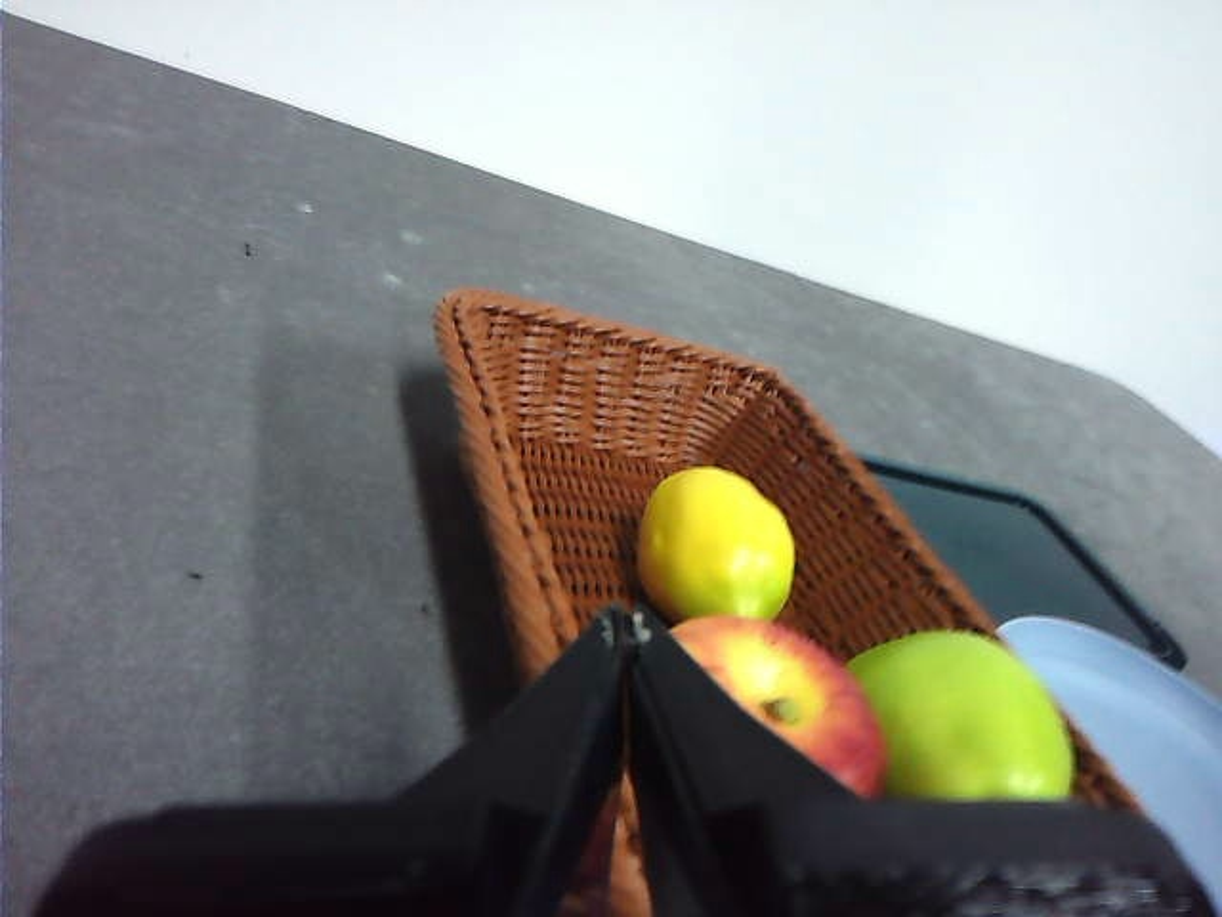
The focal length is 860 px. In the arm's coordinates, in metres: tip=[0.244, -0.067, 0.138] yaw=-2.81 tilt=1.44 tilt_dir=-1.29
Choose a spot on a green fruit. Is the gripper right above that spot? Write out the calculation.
Green fruit: at (963, 715)
Where the gripper would land: below the picture
Error right in the picture ~ 0.124 m
Error up in the picture ~ 0.077 m
Picture right, in the arm's axes = (cos(yaw), sin(yaw)) = (cos(-2.81), sin(-2.81)) = (-0.946, -0.326)
Picture up, in the arm's axes = (-sin(yaw), cos(yaw)) = (0.326, -0.946)
Move = error right * picture right + error up * picture up = 0.124 * (-0.946, -0.326) + 0.077 * (0.326, -0.946) = (-0.092, -0.113) m
Goal = tip + move = (0.244, -0.067) + (-0.092, -0.113) = (0.152, -0.180) m
Distance to move = sqrt((-0.092)**2 + (-0.113)**2) = 0.146 m
Lined up (within 0.02 m)? 0.146 >= 0.02, so no
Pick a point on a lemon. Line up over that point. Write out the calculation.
Lemon: at (713, 543)
Where the gripper would land: below the picture
Error right in the picture ~ 0.061 m
Error up in the picture ~ 0.148 m
Picture right, in the arm's axes = (cos(yaw), sin(yaw)) = (cos(-2.81), sin(-2.81)) = (-0.946, -0.326)
Picture up, in the arm's axes = (-sin(yaw), cos(yaw)) = (0.326, -0.946)
Move = error right * picture right + error up * picture up = 0.061 * (-0.946, -0.326) + 0.148 * (0.326, -0.946) = (-0.009, -0.160) m
Goal = tip + move = (0.244, -0.067) + (-0.009, -0.160) = (0.235, -0.227) m
Distance to move = sqrt((-0.009)**2 + (-0.160)**2) = 0.160 m
Lined up to begin with (within 0.02 m)? 0.160 >= 0.02, so no
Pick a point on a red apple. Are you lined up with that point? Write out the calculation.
Red apple: at (783, 692)
Where the gripper would land: below the picture
Error right in the picture ~ 0.066 m
Error up in the picture ~ 0.064 m
Picture right, in the arm's axes = (cos(yaw), sin(yaw)) = (cos(-2.81), sin(-2.81)) = (-0.946, -0.326)
Picture up, in the arm's axes = (-sin(yaw), cos(yaw)) = (0.326, -0.946)
Move = error right * picture right + error up * picture up = 0.066 * (-0.946, -0.326) + 0.064 * (0.326, -0.946) = (-0.042, -0.082) m
Goal = tip + move = (0.244, -0.067) + (-0.042, -0.082) = (0.202, -0.149) m
Distance to move = sqrt((-0.042)**2 + (-0.082)**2) = 0.092 m
Lined up (within 0.02 m)? 0.092 >= 0.02, so no
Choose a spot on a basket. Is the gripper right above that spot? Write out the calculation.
Basket: at (573, 411)
Where the gripper would land: below the picture
Error right in the picture ~ 0.012 m
Error up in the picture ~ 0.268 m
Picture right, in the arm's axes = (cos(yaw), sin(yaw)) = (cos(-2.81), sin(-2.81)) = (-0.946, -0.326)
Picture up, in the arm's axes = (-sin(yaw), cos(yaw)) = (0.326, -0.946)
Move = error right * picture right + error up * picture up = 0.012 * (-0.946, -0.326) + 0.268 * (0.326, -0.946) = (0.076, -0.257) m
Goal = tip + move = (0.244, -0.067) + (0.076, -0.257) = (0.320, -0.324) m
Distance to move = sqrt(0.076**2 + (-0.257)**2) = 0.268 m
Lined up (within 0.02 m)? 0.268 >= 0.02, so no
